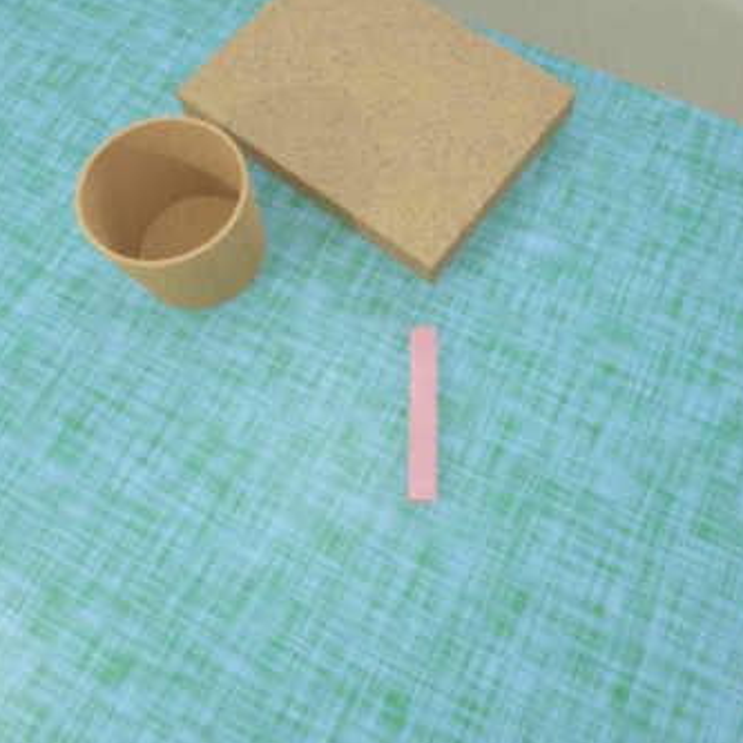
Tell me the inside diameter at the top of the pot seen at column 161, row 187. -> ~10 cm
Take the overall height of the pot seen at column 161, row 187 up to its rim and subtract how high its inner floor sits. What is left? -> ~9 cm
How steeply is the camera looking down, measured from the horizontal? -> ~73 deg
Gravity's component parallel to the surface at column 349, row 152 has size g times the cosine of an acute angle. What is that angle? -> ~90 deg
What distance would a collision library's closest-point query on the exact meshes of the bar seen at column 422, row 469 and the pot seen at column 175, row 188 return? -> ~12 cm
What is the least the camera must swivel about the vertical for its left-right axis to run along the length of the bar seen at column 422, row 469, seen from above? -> ~88 deg
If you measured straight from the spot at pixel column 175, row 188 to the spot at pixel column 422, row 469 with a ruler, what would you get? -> ~27 cm
